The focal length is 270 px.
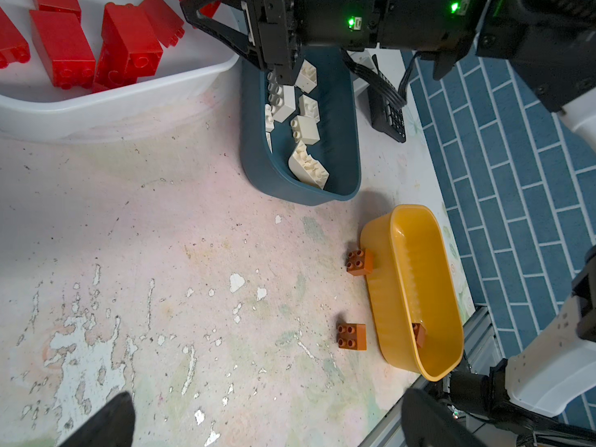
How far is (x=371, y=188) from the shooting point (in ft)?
1.748

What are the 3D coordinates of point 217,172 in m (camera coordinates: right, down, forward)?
(-0.096, -0.055, 0.316)

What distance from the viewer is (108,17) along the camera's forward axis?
0.219 metres

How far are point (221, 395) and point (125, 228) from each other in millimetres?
179

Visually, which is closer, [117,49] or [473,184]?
[117,49]

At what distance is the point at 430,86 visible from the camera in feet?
2.686

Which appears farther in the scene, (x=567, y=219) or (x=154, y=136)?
(x=567, y=219)

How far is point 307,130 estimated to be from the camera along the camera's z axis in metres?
0.413

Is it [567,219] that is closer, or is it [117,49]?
[117,49]

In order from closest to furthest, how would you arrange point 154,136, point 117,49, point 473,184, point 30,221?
1. point 30,221
2. point 117,49
3. point 154,136
4. point 473,184

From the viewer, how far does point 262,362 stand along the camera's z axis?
11.81 inches

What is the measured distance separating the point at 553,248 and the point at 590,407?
337 millimetres

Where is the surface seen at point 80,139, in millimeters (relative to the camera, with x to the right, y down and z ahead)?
(-194, -69, 228)

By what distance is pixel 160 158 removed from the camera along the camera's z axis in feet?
0.896

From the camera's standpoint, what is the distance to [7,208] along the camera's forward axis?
0.607 feet

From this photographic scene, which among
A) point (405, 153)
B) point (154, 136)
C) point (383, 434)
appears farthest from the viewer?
point (405, 153)

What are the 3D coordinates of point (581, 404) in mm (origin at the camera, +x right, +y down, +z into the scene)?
(636, 382, 671)

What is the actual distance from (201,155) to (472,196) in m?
0.739

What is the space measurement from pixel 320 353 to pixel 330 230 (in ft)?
0.544

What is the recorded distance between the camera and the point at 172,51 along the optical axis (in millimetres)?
309

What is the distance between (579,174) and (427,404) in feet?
2.609

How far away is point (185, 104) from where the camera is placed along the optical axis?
306 millimetres

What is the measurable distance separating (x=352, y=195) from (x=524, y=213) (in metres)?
0.576
